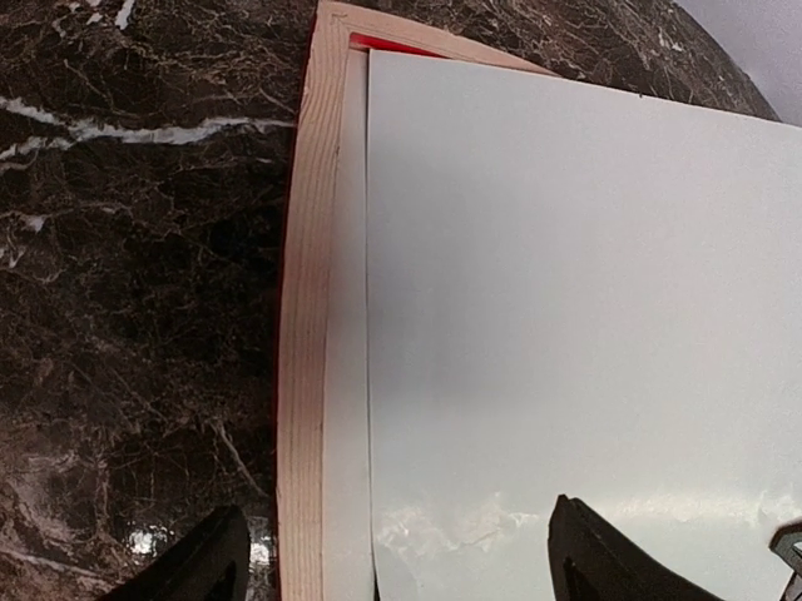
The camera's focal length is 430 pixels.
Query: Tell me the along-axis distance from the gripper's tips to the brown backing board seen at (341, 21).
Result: Approx. 11.8 centimetres
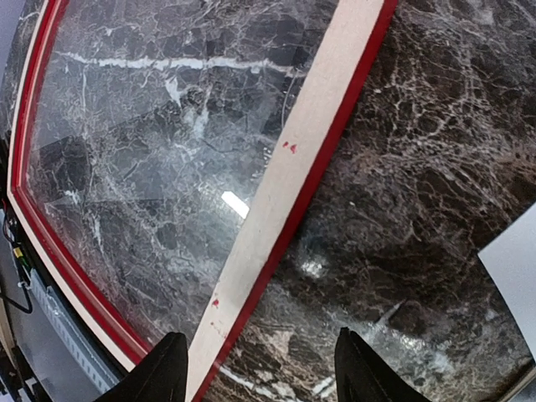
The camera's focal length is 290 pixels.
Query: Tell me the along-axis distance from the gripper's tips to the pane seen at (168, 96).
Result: Approx. 9.5 centimetres
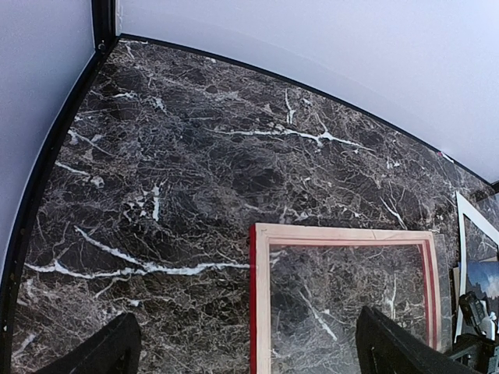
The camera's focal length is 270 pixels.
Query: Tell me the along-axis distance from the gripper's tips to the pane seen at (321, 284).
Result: Approx. 16.9 centimetres
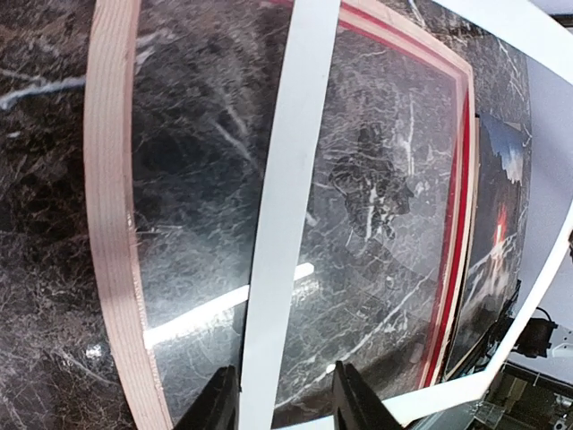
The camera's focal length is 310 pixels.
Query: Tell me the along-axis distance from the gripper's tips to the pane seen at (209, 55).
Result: Approx. 9.0 centimetres
